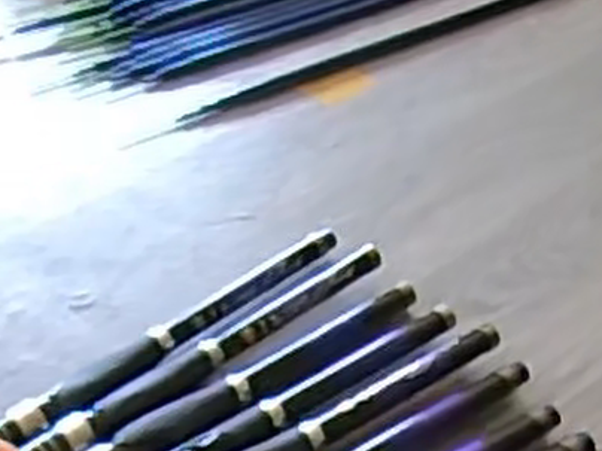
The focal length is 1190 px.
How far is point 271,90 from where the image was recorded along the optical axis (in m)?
1.175

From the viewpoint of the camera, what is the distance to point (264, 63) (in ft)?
3.949

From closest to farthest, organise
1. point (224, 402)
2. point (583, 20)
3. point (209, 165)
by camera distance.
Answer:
point (224, 402) < point (209, 165) < point (583, 20)

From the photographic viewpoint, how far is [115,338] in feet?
2.885

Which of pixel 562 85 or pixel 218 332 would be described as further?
pixel 562 85

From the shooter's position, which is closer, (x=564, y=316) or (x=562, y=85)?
(x=564, y=316)

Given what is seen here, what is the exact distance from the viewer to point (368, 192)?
103.8 centimetres

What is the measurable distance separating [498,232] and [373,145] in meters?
0.161

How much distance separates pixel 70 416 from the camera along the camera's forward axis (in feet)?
2.537

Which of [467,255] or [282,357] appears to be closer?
[282,357]

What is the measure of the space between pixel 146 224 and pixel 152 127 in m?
0.161

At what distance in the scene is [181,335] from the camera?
2.797 feet

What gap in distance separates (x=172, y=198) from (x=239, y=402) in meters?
0.258

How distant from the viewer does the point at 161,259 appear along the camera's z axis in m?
0.948

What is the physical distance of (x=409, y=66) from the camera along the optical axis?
121.7 centimetres

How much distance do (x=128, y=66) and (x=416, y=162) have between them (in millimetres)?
310

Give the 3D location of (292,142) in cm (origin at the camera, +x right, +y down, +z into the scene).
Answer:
(-0.7, -7.6, 108.9)

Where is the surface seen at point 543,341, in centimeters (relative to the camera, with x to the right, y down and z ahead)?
(18.0, 8.6, 90.2)

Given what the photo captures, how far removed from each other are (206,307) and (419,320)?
157 millimetres

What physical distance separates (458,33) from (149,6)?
1.104 feet

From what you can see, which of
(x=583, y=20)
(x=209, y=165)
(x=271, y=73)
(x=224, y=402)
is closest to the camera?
(x=224, y=402)

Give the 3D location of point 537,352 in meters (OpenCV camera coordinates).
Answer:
(0.173, 0.092, 0.889)

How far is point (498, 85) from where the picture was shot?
3.960 ft
